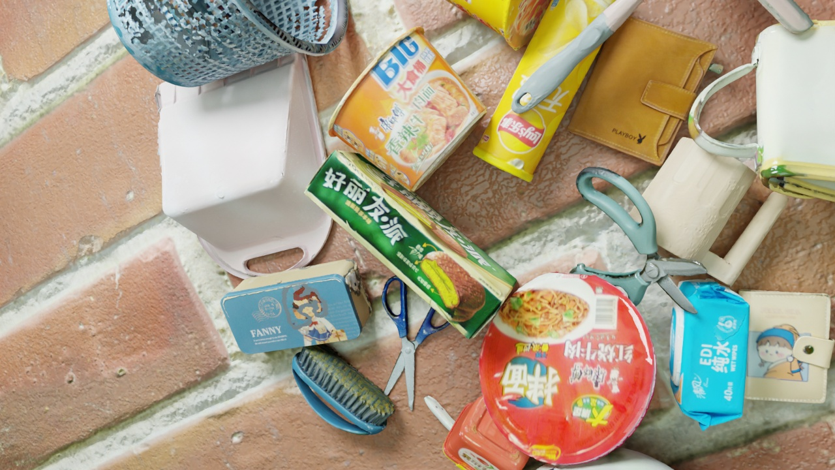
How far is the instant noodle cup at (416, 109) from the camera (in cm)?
64.0
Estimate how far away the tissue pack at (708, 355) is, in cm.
60.2
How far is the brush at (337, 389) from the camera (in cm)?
74.3
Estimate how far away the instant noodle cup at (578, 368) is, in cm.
62.5
